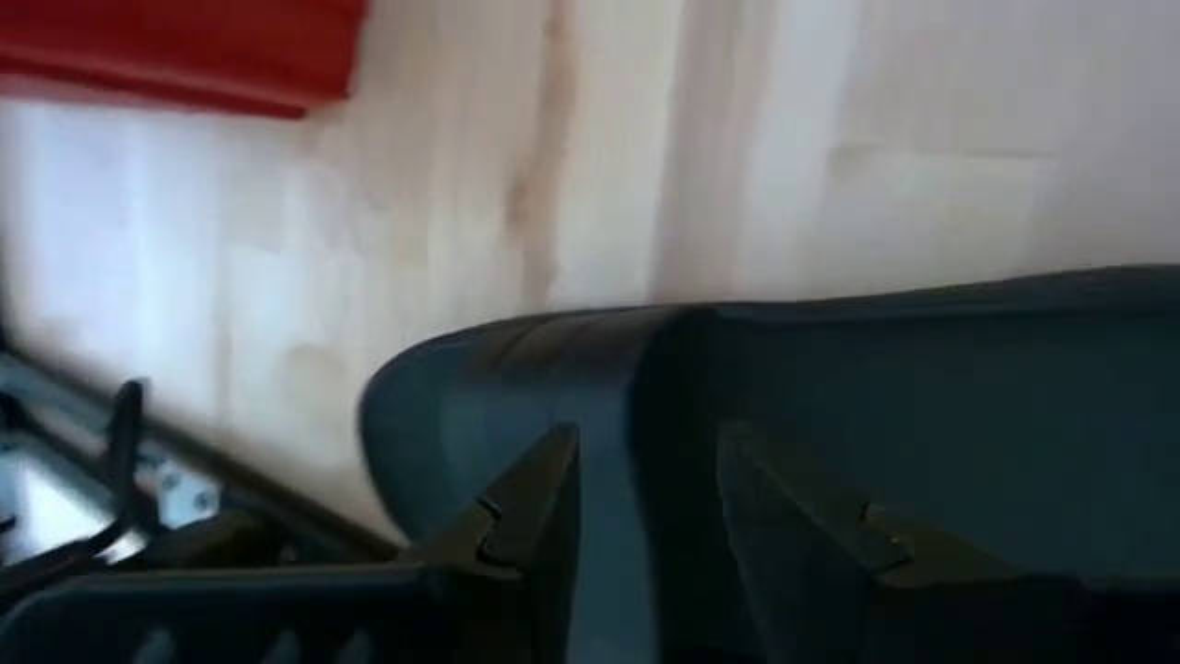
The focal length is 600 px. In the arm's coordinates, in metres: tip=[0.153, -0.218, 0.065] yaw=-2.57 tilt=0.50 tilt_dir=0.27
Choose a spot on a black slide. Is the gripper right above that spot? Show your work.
Black slide: at (978, 397)
Spot straight below the gripper: (728, 374)
Gap right in the picture ≈ 0.057 m
Gap up in the picture ≈ -0.001 m
Picture right, in the arm's axes = (cos(yaw), sin(yaw)) = (cos(-2.57), sin(-2.57)) = (-0.841, -0.541)
Picture up, in the arm's axes = (-sin(yaw), cos(yaw)) = (0.541, -0.841)
Move = gap right × picture right + gap up × picture up = 0.057 × (-0.841, -0.541) + (-0.001) × (0.541, -0.841) = (-0.048, -0.030) m
Target = tip + move = (0.153, -0.218) + (-0.048, -0.030) = (0.105, -0.248) m
Distance to move = √((-0.048)² + (-0.030)²) = 0.057 m
Lined up (within 0.02 m)? 0.057 ≥ 0.02, so no
